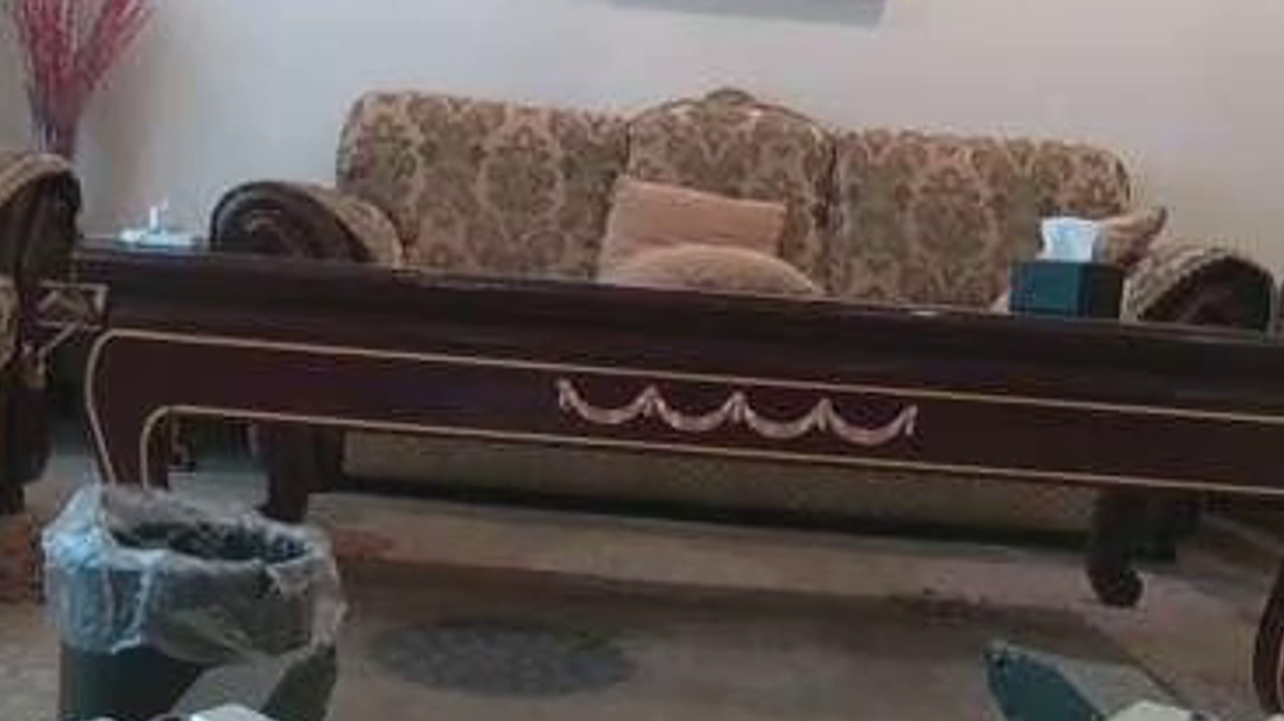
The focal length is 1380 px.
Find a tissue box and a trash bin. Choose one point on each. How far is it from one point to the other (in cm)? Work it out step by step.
Tissue box: at (1047, 285), depth ≈ 204.5 cm
Trash bin: at (176, 593), depth ≈ 111.9 cm
Offset in the image plane ≈ 105.9 cm
Depth offset = 204.5 - 111.9 = 92.6 cm
Total distance = √(offset in the image plane² + depth offset²) = √(105.9² + 92.6²) = 140.7 cm
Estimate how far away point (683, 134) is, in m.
3.605
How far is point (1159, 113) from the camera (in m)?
3.801
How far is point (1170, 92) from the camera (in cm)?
379.7
